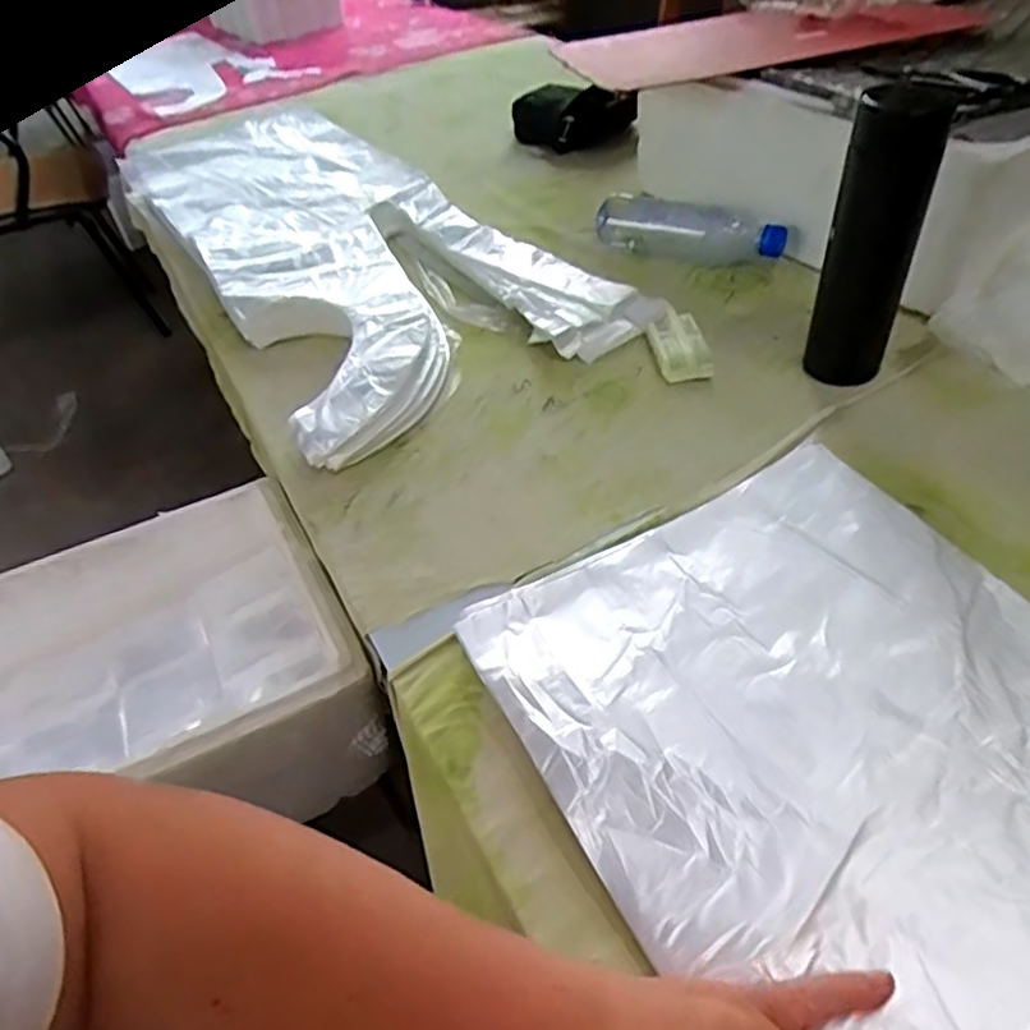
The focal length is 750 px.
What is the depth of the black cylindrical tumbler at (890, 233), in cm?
59.4
